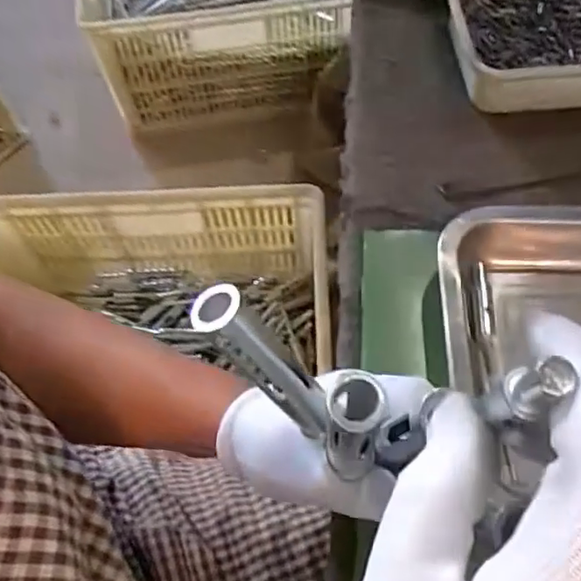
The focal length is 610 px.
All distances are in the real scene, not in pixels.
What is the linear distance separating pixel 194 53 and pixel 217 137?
15.6 cm

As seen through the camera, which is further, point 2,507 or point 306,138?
point 306,138

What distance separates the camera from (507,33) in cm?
44.7

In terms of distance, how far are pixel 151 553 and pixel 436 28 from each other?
1.530ft

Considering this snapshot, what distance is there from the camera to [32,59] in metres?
1.386

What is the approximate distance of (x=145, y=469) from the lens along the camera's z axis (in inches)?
19.21

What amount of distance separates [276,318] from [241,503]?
49.4 centimetres

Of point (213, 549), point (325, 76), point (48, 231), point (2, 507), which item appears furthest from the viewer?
point (325, 76)

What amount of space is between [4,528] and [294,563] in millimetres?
245

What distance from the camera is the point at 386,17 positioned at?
19.89 inches

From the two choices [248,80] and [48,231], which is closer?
[48,231]

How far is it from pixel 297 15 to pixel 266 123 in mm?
193

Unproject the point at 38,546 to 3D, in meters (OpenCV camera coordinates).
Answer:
(-0.093, 0.095, 0.233)

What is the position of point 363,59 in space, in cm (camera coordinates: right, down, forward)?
(6.0, -18.7, 48.9)

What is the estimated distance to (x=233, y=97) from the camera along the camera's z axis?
1.109m

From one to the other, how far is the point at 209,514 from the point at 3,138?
914mm

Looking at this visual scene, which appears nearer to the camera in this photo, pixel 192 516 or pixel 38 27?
pixel 192 516

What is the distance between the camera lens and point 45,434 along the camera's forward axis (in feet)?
0.892

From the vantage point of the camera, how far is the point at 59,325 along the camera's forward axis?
1.254 ft

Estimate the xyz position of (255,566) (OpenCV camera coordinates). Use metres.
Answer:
(-0.023, 0.193, 0.423)

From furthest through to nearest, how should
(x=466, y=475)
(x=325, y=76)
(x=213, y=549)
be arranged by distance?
(x=325, y=76) > (x=213, y=549) > (x=466, y=475)

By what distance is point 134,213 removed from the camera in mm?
827

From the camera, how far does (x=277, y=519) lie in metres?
0.439
